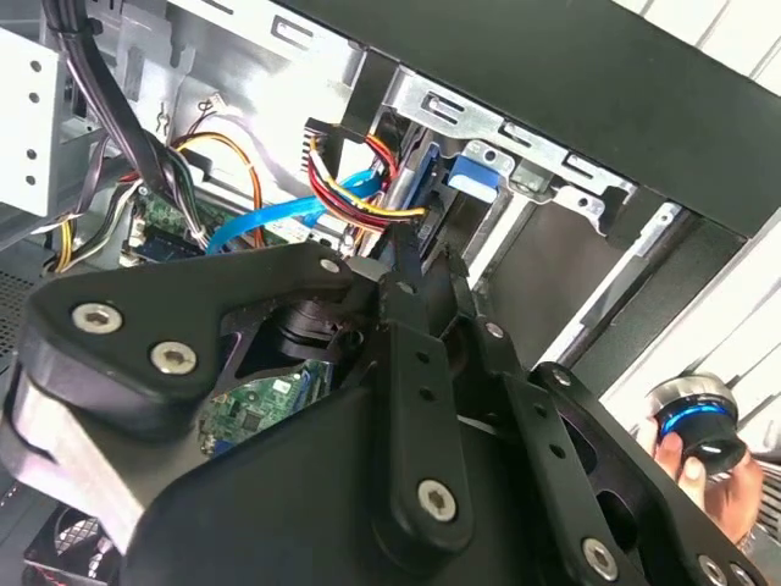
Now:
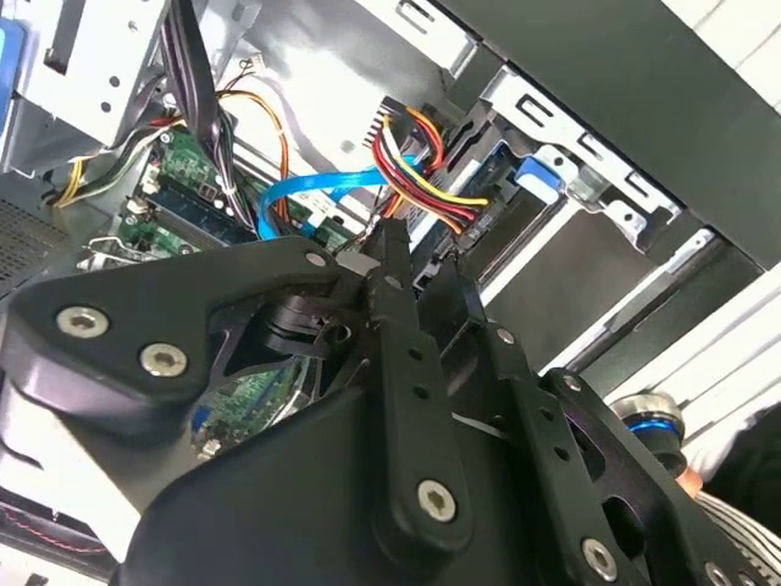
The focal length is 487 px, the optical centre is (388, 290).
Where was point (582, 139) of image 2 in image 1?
[504, 129]
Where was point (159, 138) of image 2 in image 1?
[137, 192]
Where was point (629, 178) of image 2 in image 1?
[566, 162]
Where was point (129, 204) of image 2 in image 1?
[121, 259]
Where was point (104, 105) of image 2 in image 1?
[29, 179]
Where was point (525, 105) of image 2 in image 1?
[431, 104]
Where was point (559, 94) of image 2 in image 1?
[461, 87]
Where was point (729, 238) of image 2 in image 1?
[696, 210]
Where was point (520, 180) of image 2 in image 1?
[452, 182]
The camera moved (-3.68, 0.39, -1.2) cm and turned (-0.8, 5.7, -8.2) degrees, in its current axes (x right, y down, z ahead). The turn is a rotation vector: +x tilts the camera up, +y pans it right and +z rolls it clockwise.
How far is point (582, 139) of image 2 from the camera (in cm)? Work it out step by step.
Match in image 1: (504, 129)
Lens distortion: small
With the camera's turn undone = (504, 129) rotated by (0.8, -5.7, 8.2) degrees = (476, 139)
Parallax in x = 476 - 582 = -106 px
Pixels from centre = 476 - 388 = 88 px
Depth = (focal length × move right - pixels from centre × move ahead) / parallax = (487 × (-3.68) - 88 × (-1.2)) / (-106) = (-1792.16 - (-105.6)) / (-106) = -1686.56 / (-106) = 15.9 cm
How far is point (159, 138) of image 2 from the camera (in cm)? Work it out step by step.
Match in image 1: (137, 192)
Lens distortion: small
With the camera's turn undone = (137, 192) rotated by (0.8, -5.7, 8.2) degrees = (90, 138)
Parallax in x = 90 - 159 = -69 px
Pixels from centre = 90 - 388 = -298 px
Depth = (focal length × move right - pixels from centre × move ahead) / parallax = (487 × (-3.68) - (-298) × (-1.2)) / (-69) = (-1792.16 - 357.6) / (-69) = -2149.76 / (-69) = 31.2 cm
